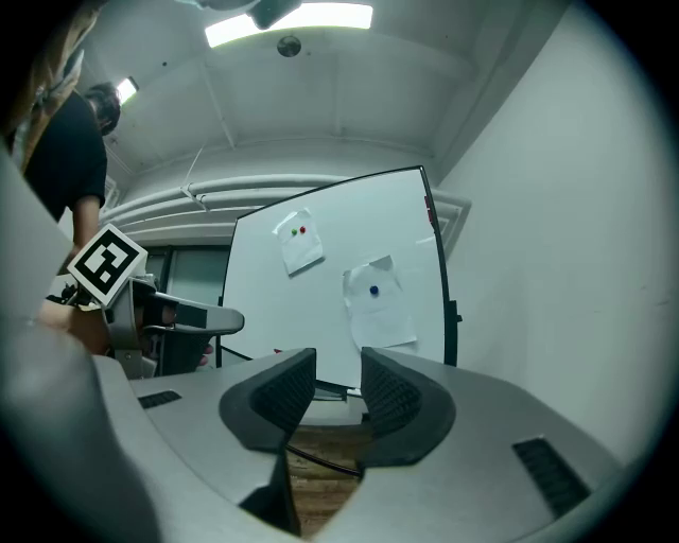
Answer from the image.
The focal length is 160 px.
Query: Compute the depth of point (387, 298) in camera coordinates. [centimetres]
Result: Around 54.0 centimetres.
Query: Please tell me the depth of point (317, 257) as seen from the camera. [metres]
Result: 0.689 metres from the camera.
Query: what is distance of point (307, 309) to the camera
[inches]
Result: Roughly 25.5 inches.
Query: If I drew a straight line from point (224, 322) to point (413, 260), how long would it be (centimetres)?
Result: It comes to 55.7 centimetres.
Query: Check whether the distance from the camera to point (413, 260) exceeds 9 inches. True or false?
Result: true
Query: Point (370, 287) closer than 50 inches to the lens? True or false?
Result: true
